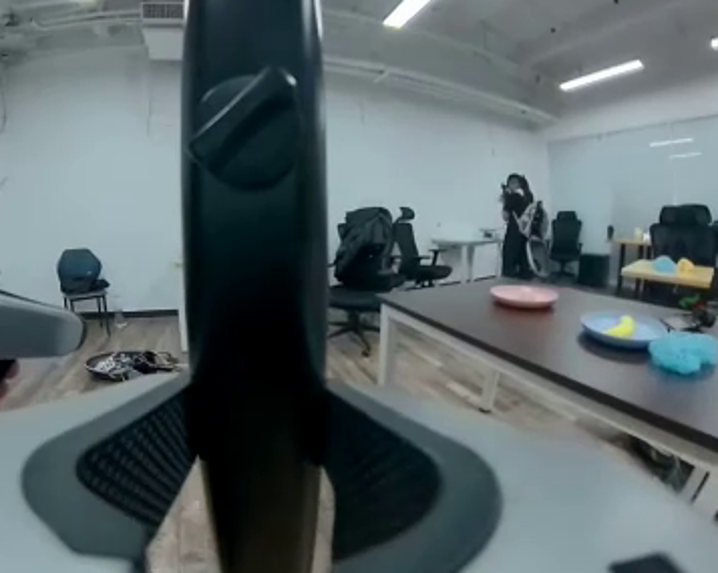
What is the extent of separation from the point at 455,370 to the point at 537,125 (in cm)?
519.0

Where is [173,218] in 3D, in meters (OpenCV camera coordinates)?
(-1.892, -0.673, 2.681)

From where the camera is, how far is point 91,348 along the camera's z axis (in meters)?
1.877

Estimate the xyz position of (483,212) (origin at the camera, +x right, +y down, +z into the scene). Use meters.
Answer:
(1.953, -1.076, 4.674)

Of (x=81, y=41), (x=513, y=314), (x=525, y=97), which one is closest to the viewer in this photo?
(x=513, y=314)

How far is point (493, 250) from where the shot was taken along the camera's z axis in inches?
188.22

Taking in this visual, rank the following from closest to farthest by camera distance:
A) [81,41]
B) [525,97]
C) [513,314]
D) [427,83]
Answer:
[513,314], [81,41], [427,83], [525,97]

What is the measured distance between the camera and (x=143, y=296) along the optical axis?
270.4 centimetres

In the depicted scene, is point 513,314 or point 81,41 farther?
point 81,41

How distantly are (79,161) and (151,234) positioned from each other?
3.681ft

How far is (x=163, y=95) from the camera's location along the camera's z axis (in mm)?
2299

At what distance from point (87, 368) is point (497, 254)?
17.261 feet

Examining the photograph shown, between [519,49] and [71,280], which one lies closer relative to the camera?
[71,280]

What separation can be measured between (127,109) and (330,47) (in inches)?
95.97

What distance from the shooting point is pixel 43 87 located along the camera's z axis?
156.4 centimetres

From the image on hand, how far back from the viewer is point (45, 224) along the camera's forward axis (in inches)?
77.18

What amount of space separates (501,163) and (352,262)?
3592mm

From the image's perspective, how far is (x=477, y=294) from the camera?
1.407 metres

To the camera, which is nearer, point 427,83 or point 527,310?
point 527,310

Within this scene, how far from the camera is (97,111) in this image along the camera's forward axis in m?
1.978

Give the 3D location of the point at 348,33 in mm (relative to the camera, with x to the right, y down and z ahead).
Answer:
(67, -2977, 2915)

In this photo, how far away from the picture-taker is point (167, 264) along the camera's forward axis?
9.066 ft

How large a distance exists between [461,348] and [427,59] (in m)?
4.120
